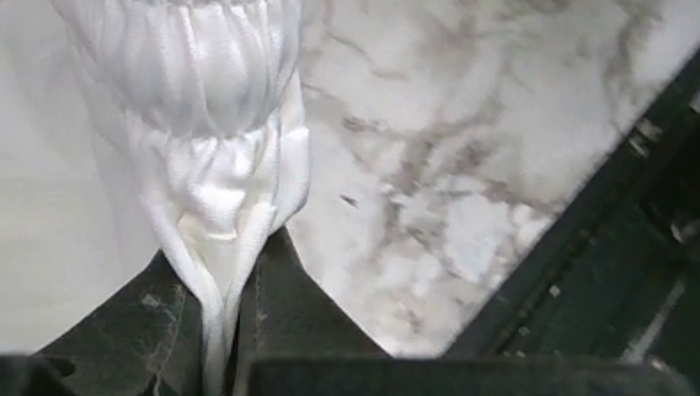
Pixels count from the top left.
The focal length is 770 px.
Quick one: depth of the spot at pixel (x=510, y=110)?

504 millimetres, roughly.

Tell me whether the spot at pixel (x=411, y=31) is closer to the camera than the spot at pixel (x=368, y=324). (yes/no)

no

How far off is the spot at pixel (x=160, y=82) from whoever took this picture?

The camera is 96 millimetres from the spot at pixel (x=160, y=82).

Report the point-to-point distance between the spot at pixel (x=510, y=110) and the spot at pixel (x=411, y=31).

Straight line: 82 millimetres.

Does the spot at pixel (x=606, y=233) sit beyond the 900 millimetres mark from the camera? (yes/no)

no

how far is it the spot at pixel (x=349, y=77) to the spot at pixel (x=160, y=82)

Roughly 367 millimetres.

